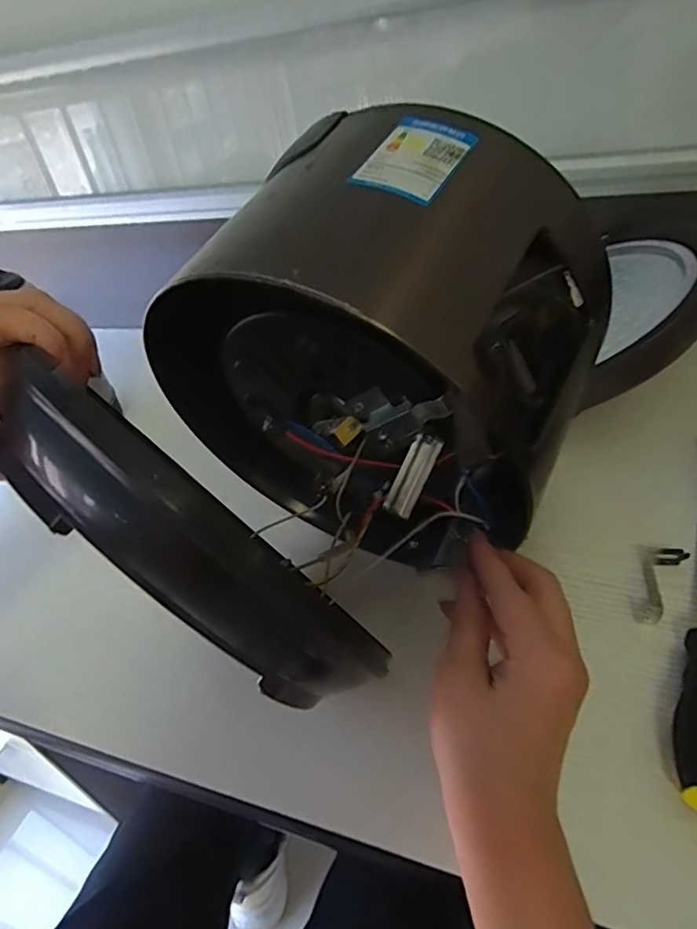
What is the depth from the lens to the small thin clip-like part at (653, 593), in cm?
37.2
